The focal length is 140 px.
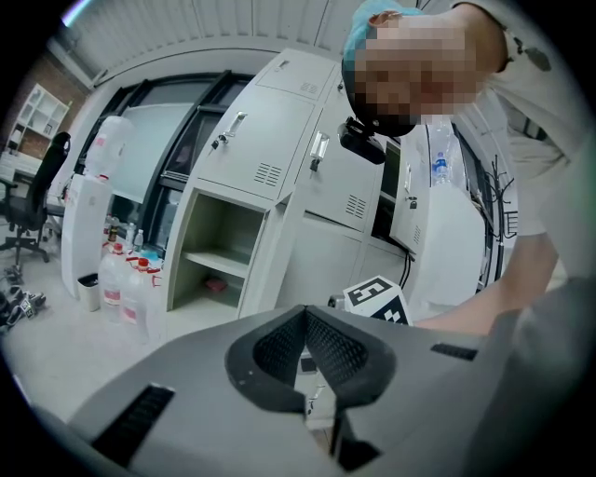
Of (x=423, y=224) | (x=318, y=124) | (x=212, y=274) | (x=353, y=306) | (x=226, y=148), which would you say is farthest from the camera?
(x=212, y=274)

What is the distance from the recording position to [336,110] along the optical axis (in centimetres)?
42.4

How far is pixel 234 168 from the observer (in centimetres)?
37.1

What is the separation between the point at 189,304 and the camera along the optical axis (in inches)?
17.37

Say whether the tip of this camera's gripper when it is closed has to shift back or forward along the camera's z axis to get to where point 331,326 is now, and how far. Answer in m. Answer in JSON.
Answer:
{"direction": "back", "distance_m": 0.035}

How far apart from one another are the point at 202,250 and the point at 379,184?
72.6 cm

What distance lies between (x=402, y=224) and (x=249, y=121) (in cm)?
60.4

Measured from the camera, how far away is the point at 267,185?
38.8cm

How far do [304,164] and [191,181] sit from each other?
0.35m

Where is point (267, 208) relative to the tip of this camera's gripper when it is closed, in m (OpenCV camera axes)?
(-0.101, -0.137, 0.277)

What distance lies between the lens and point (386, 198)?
20.22 inches

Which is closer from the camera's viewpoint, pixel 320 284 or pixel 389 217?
pixel 320 284

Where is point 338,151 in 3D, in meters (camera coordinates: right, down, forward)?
(0.126, -0.288, 0.416)

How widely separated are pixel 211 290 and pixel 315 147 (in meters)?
0.77

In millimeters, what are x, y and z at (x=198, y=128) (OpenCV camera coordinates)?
(-1036, -1117, 1017)

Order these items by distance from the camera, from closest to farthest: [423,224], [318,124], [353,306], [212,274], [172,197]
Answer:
1. [353,306]
2. [318,124]
3. [423,224]
4. [212,274]
5. [172,197]

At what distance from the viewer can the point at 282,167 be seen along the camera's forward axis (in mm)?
394

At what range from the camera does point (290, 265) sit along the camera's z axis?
394 millimetres

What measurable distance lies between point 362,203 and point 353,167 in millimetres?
128

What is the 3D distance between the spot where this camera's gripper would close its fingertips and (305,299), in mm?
323

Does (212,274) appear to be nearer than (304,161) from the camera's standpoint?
No

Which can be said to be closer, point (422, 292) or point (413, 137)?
point (422, 292)

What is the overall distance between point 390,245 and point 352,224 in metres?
0.18

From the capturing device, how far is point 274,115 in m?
0.39

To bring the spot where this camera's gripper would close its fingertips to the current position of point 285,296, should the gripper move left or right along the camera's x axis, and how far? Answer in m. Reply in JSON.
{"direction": "left", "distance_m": 0.052}

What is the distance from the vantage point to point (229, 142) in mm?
366

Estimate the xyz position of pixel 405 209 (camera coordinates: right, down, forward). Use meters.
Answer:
(0.334, -0.090, 0.380)
